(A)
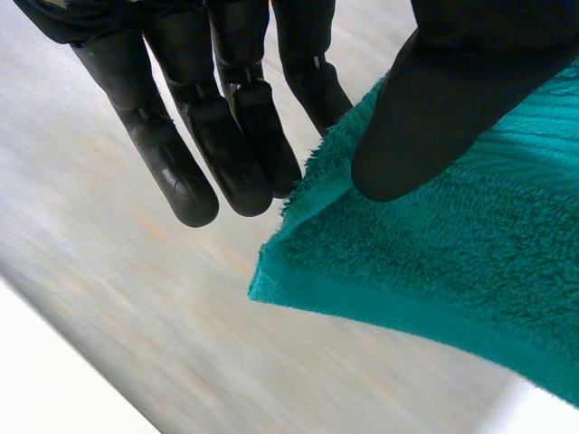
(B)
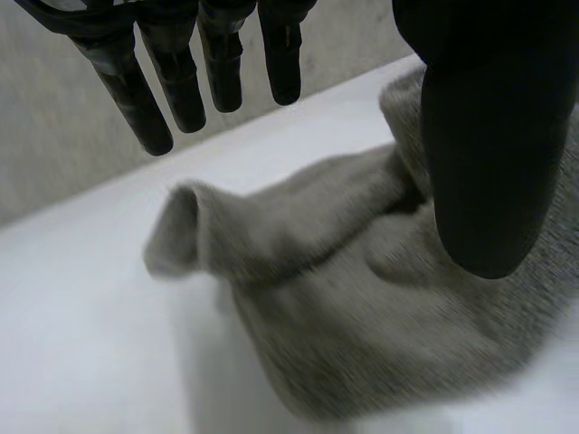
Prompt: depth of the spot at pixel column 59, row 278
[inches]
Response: 15.1 inches.

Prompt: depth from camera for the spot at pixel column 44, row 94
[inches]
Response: 23.7 inches.

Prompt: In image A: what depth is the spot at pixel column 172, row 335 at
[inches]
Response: 21.6 inches.

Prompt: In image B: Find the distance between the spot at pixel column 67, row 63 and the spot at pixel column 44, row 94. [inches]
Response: 2.6 inches.

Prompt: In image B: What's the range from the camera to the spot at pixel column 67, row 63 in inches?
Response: 23.7 inches.

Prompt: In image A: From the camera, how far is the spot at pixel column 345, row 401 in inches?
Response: 20.4 inches.

